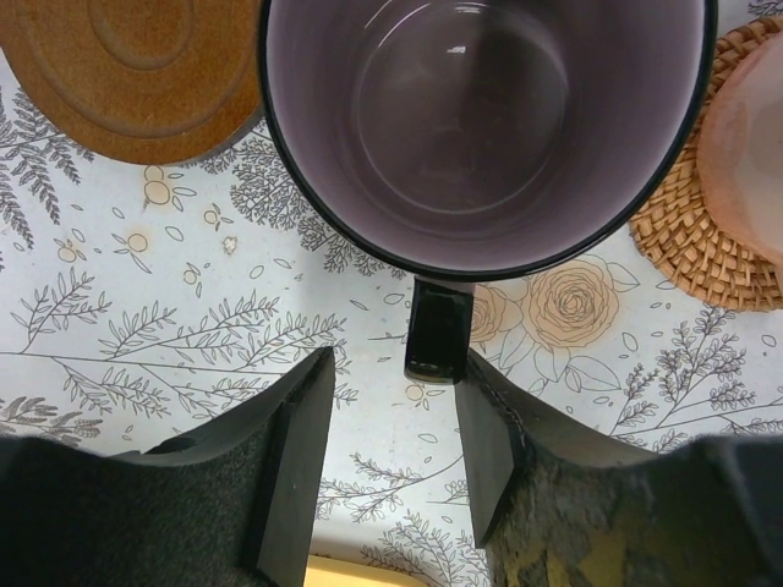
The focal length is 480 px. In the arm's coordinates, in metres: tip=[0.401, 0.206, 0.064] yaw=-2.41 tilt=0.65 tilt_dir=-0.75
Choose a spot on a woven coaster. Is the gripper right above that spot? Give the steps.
Woven coaster: pixel (675, 232)
Going straight down, the gripper lands at: (405, 313)
Offset right in the image ≈ 0.105 m
Offset up in the image ≈ 0.035 m
Image right, in the arm's axes = (cos(yaw), sin(yaw)) = (cos(-2.41), sin(-2.41)) = (-0.744, -0.668)
Image up, in the arm's axes = (-sin(yaw), cos(yaw)) = (0.668, -0.744)
Move = offset right · image right + offset up · image up = 0.105 · (-0.744, -0.668) + 0.035 · (0.668, -0.744) = (-0.055, -0.096) m
Target = tip + move = (0.401, 0.206) + (-0.055, -0.096) = (0.346, 0.110) m
Distance to move = √((-0.055)² + (-0.096)²) = 0.111 m
Lined up (within 0.02 m)? 0.111 ≥ 0.02, so no
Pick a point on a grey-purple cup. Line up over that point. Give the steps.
Grey-purple cup: pixel (474, 140)
Going straight down, the gripper lands at: (405, 313)
Offset right in the image ≈ 0.027 m
Offset up in the image ≈ 0.069 m
Image right, in the arm's axes = (cos(yaw), sin(yaw)) = (cos(-2.41), sin(-2.41)) = (-0.744, -0.668)
Image up, in the arm's axes = (-sin(yaw), cos(yaw)) = (0.668, -0.744)
Move = offset right · image right + offset up · image up = 0.027 · (-0.744, -0.668) + 0.069 · (0.668, -0.744) = (0.026, -0.069) m
Target = tip + move = (0.401, 0.206) + (0.026, -0.069) = (0.427, 0.137) m
Distance to move = √(0.026² + (-0.069)²) = 0.074 m
Lined up before the move (within 0.02 m)? 0.074 ≥ 0.02, so no
